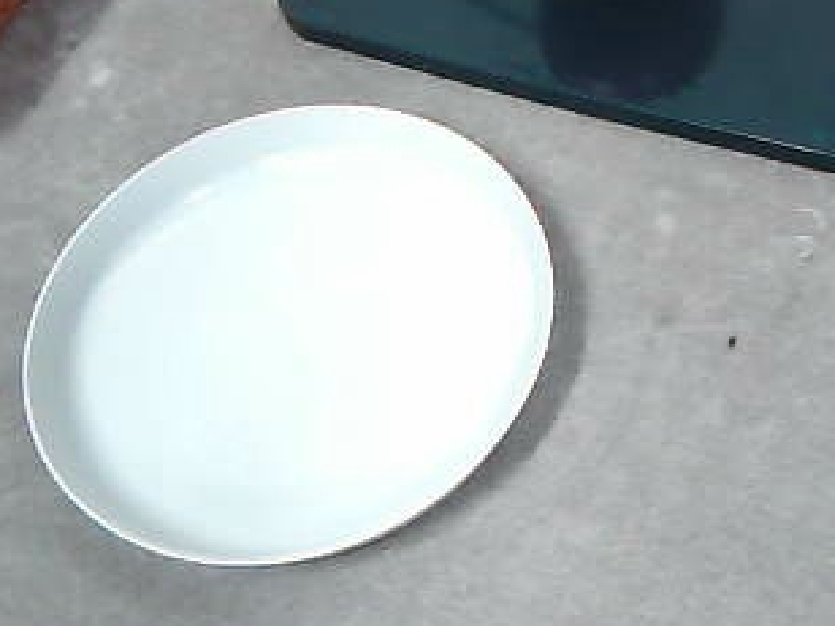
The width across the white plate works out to 18 centimetres.
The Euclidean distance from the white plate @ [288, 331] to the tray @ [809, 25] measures 23 centimetres.
